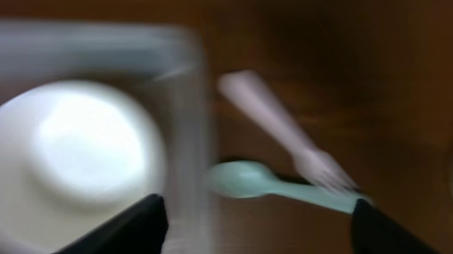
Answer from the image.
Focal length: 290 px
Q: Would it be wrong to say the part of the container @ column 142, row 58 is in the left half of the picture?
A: No.
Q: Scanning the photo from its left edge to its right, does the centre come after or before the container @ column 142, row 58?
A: After.
